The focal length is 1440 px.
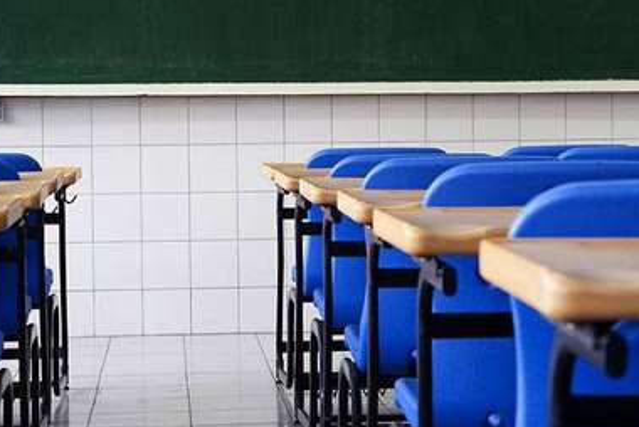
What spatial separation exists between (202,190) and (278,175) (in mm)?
1972

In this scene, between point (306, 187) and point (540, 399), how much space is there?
6.46 feet

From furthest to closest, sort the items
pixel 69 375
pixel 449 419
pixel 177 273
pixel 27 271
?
pixel 177 273
pixel 69 375
pixel 27 271
pixel 449 419

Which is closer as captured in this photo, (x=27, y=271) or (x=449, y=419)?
(x=449, y=419)

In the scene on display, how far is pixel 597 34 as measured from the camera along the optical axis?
6.68 m

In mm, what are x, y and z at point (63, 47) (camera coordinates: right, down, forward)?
(-1148, -742, 6482)

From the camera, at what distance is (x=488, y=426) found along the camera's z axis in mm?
2397

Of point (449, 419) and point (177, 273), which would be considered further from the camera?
point (177, 273)

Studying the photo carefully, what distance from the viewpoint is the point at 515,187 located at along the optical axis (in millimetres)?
2328

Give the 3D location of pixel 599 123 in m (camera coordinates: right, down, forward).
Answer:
(1.32, -0.43, 6.79)

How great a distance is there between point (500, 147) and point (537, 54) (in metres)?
0.47

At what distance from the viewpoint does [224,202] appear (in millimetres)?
6744

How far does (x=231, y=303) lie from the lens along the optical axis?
679 centimetres

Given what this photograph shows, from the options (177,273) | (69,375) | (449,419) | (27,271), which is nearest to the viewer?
(449,419)

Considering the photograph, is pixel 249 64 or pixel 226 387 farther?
pixel 249 64

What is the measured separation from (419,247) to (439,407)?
0.69 m

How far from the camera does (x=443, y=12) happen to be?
662cm

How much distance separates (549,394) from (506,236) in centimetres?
27

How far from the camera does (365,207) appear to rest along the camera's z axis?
7.81 feet

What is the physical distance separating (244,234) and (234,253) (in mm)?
99

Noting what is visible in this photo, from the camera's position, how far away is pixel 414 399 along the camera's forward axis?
8.25ft

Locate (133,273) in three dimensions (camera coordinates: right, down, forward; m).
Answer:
(-0.86, 0.28, 6.74)

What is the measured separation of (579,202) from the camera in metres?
1.59
